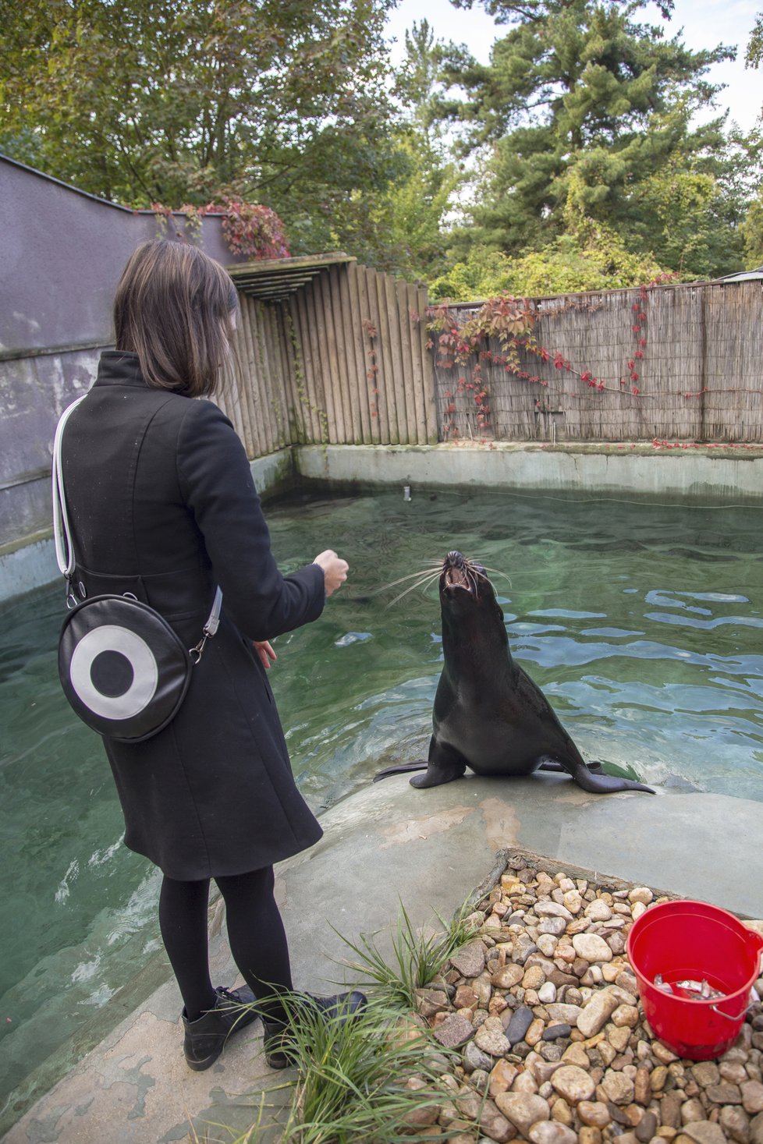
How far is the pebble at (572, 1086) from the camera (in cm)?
175.3
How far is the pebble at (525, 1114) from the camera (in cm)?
170.6
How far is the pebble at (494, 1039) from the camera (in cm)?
190.4
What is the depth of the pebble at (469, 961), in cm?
217.0
